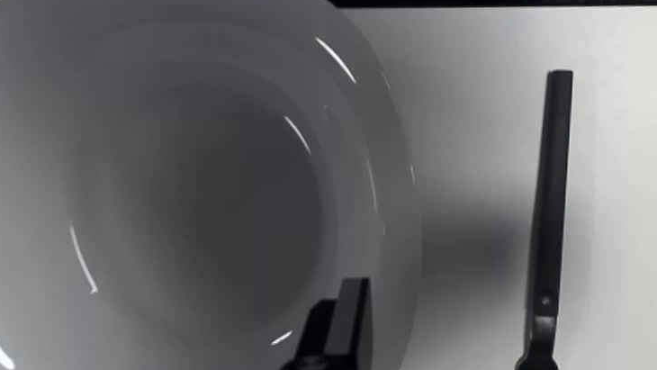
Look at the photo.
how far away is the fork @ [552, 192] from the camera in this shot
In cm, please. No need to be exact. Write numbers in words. twenty-eight centimetres
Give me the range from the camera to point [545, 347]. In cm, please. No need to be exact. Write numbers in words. twenty-nine centimetres
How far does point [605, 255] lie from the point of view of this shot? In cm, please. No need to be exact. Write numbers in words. twenty-eight centimetres
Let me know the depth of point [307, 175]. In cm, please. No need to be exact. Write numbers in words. thirty centimetres
